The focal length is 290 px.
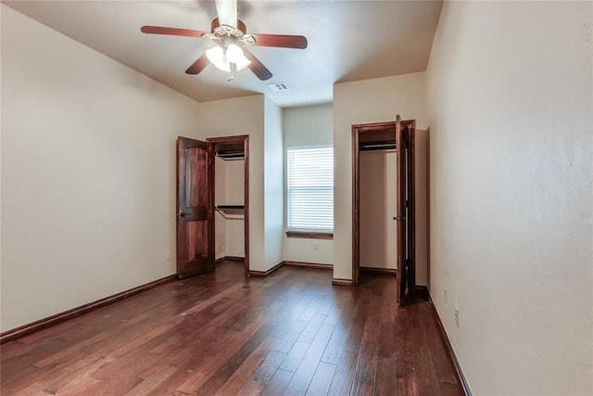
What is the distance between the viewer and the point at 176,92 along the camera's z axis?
13.7 ft

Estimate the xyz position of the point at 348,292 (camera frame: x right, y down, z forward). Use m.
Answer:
(0.64, 1.15, 3.52)

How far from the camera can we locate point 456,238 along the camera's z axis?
1.97 metres

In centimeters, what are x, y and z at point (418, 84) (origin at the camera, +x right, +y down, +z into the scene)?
(151, -140, 357)

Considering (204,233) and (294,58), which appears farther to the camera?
(204,233)

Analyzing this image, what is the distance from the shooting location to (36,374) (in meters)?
1.90

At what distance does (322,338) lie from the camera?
2.38 meters

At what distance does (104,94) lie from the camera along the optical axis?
3.14 m

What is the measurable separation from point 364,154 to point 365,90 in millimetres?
1016

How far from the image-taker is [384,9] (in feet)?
7.75

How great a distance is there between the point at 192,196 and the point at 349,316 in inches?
111

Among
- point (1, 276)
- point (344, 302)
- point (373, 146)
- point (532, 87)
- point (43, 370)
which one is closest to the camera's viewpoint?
point (532, 87)

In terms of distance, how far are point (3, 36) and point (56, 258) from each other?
1.89 meters

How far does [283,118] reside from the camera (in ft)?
16.2

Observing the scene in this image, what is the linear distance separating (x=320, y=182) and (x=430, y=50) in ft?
7.85

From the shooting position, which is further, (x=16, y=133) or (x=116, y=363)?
(x=16, y=133)

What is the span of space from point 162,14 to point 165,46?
1.89 feet

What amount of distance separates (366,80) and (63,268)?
3949 millimetres

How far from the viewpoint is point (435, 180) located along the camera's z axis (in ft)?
9.38

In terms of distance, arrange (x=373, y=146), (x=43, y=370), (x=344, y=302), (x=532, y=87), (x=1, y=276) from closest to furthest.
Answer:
(x=532, y=87), (x=43, y=370), (x=1, y=276), (x=344, y=302), (x=373, y=146)

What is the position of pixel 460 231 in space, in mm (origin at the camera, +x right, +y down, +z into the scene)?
(1058, 216, 1870)

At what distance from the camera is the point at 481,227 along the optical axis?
143cm

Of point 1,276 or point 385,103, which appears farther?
point 385,103
